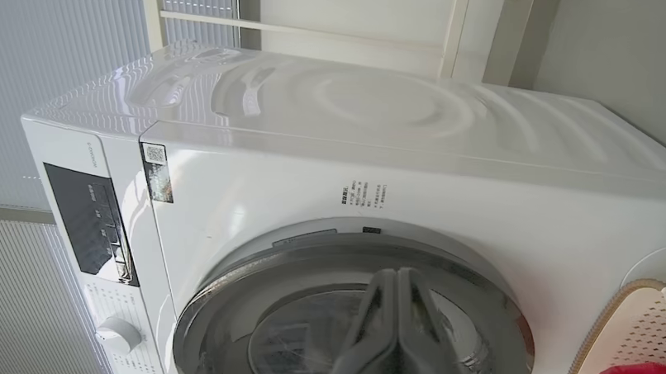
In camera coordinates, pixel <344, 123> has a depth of 0.54 m.
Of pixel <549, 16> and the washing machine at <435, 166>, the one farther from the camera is pixel <549, 16>.
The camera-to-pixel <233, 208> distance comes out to 0.46 m.
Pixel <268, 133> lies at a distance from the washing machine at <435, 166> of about 0.19 m.
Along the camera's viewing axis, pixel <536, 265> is 0.44 m out.
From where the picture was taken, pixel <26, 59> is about 1.31 m away.
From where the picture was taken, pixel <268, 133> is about 0.49 m away.
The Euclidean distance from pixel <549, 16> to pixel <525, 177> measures 0.90 m.
